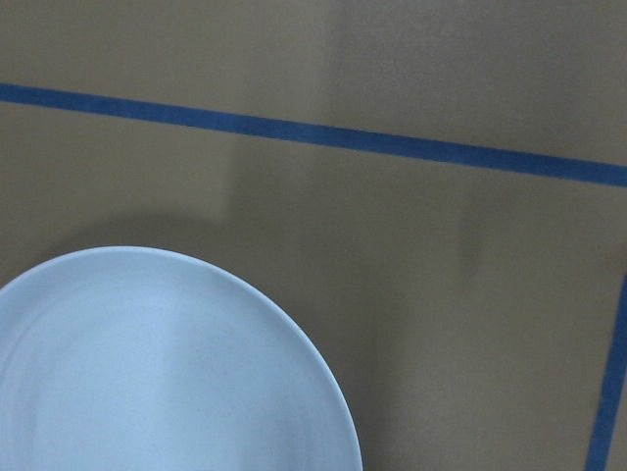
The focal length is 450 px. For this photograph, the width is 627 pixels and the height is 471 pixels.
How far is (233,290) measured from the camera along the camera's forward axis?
0.731 ft

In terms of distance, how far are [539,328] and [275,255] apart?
0.451 ft

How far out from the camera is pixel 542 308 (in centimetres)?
22.4

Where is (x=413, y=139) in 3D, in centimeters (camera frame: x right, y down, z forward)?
(5.0, -4.7, 22.7)

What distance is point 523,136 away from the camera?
0.22 m

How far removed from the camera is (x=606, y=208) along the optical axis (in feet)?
0.71

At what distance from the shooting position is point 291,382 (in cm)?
23.2

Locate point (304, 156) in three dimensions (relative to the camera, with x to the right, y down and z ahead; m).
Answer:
(-0.005, -0.040, 0.234)

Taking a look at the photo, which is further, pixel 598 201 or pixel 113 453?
pixel 113 453

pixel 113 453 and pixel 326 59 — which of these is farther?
pixel 113 453

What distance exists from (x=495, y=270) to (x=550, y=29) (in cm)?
11.8

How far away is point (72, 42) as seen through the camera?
0.25 m

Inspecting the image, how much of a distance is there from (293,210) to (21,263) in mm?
161

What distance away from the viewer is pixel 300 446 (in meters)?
0.24

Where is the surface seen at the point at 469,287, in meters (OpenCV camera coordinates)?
(0.078, 0.027, 0.228)

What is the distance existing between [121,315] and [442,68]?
0.21 metres

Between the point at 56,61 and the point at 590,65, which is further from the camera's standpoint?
the point at 56,61

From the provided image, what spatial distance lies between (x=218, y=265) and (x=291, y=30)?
12.8 cm

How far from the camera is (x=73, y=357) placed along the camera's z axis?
0.826 ft

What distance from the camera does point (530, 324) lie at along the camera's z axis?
0.23 m

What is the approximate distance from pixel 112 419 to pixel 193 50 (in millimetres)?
206
